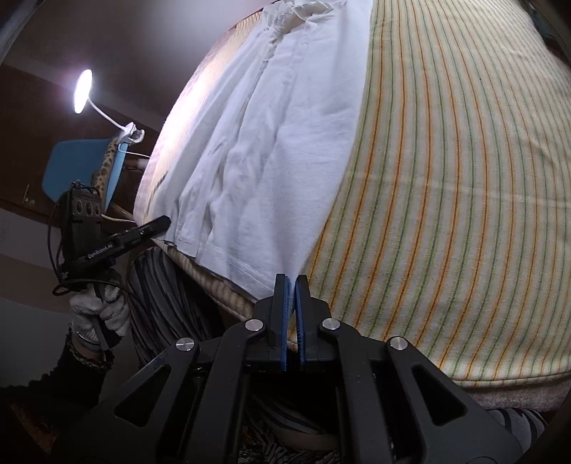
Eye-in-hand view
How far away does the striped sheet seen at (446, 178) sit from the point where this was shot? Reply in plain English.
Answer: Somewhere near 9.8 cm.
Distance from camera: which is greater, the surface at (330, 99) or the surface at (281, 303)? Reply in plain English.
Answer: The surface at (330, 99) is the farther one.
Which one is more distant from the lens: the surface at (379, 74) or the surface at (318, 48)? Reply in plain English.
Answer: It would be the surface at (318, 48).
